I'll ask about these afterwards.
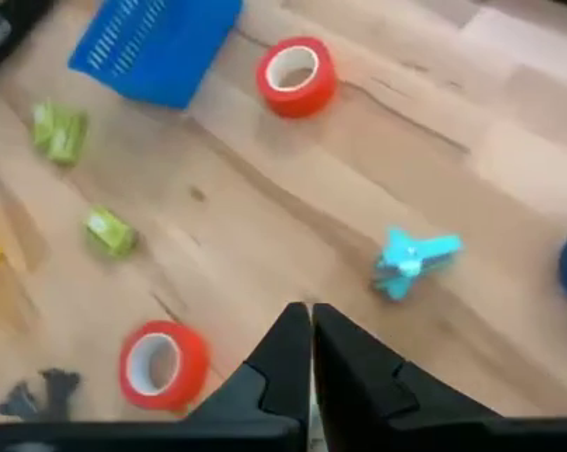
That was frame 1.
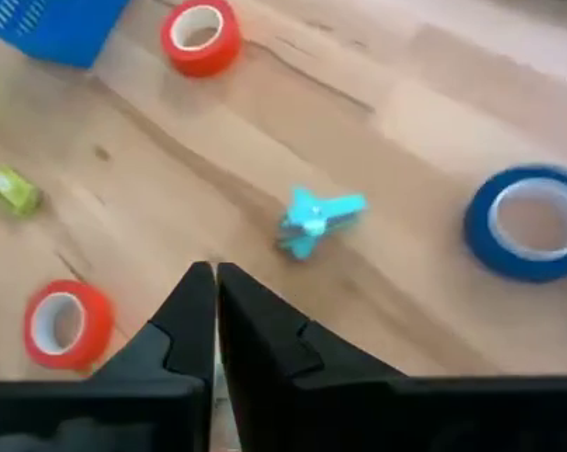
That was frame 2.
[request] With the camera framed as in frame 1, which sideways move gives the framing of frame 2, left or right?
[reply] Right.
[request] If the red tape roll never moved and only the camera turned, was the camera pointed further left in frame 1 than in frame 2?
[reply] Yes.
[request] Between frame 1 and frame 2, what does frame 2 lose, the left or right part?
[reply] Left.
